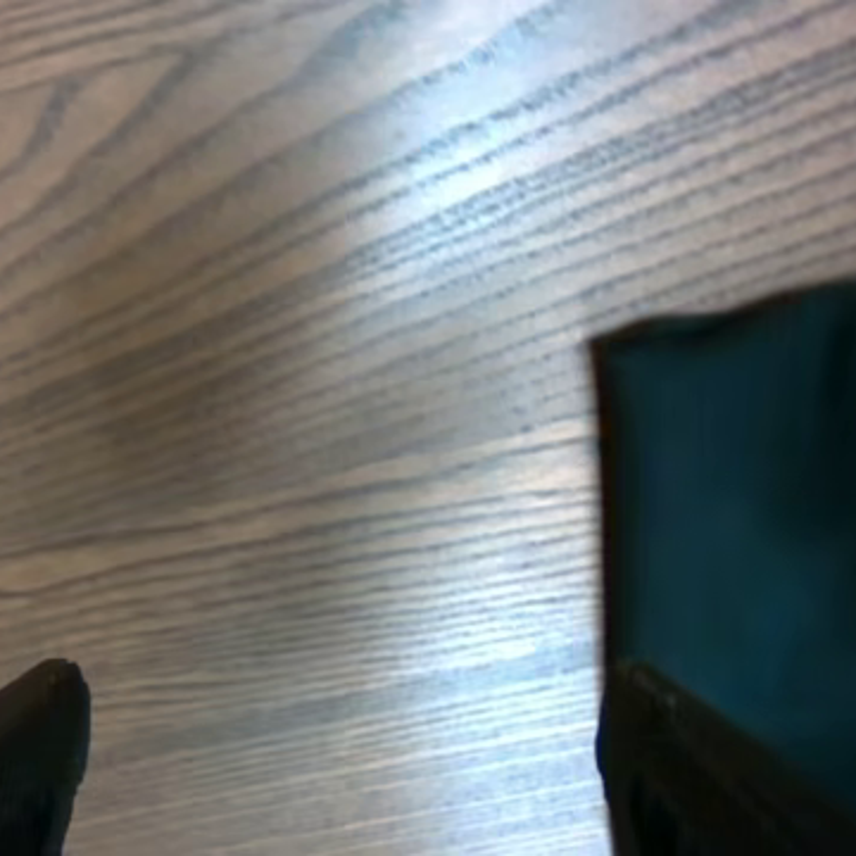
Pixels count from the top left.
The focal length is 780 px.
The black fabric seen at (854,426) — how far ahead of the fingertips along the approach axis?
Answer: 12.6 cm
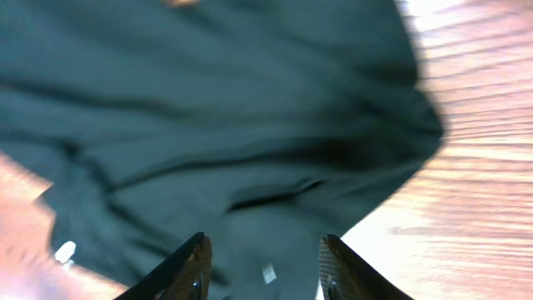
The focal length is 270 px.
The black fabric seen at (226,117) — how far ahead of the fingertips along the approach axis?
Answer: 15.5 cm
